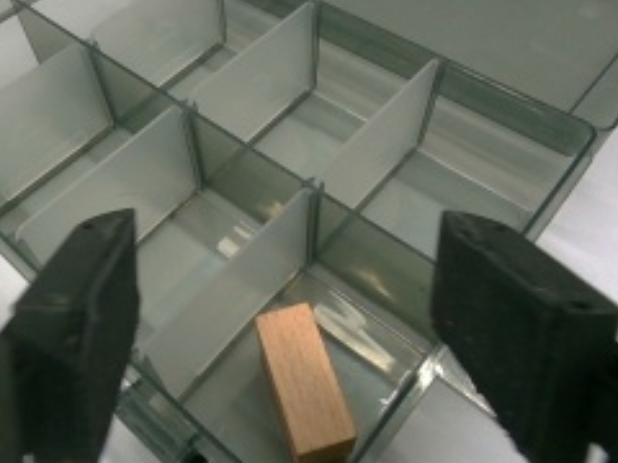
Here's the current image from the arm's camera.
* **the point at (585, 111) distance from lens:** 21.9 cm.
* **distance between the point at (513, 196) and the point at (580, 191):** 2.4 cm.
* **the point at (513, 196) distance from lens:** 19.8 cm.
* **the point at (96, 204) camera range:** 15.4 cm.
* **distance from the point at (261, 240) to the point at (585, 111):** 14.6 cm.
* **sensor-to-point at (580, 191) distance:** 20.3 cm.
* **the point at (482, 207) observed depth:** 19.5 cm.
